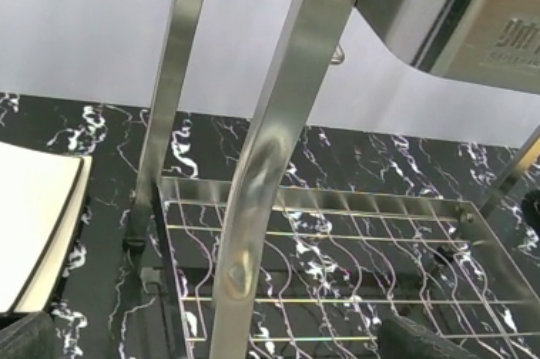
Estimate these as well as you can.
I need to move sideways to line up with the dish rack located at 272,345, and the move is 4 cm to the right.
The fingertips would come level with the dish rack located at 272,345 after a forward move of 19 cm.
